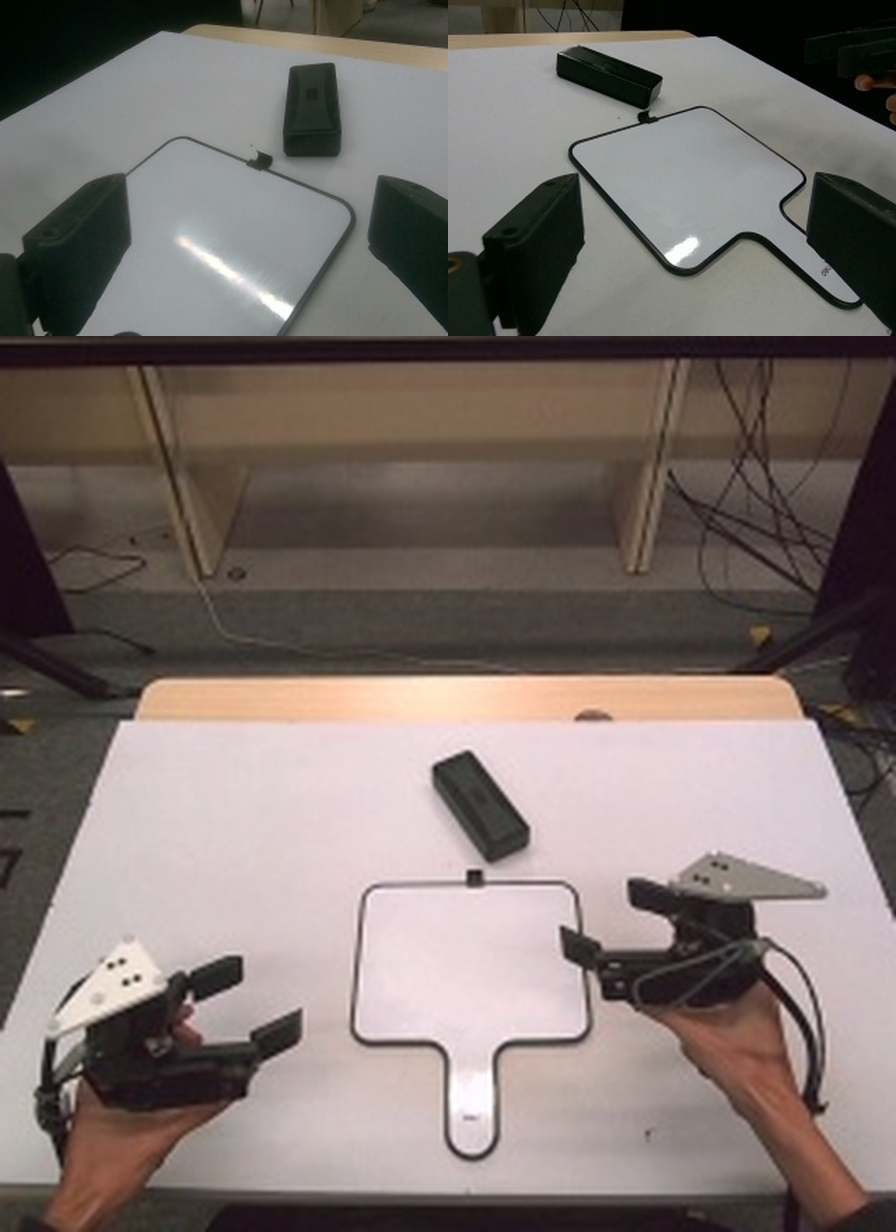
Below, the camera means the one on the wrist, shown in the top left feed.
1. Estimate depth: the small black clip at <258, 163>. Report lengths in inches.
11.1 in
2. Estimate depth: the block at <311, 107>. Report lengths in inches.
11.4 in
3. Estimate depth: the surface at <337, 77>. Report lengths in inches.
14.6 in
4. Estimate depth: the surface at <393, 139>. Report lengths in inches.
11.1 in
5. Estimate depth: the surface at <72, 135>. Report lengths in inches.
15.3 in
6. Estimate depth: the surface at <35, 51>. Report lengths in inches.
20.0 in
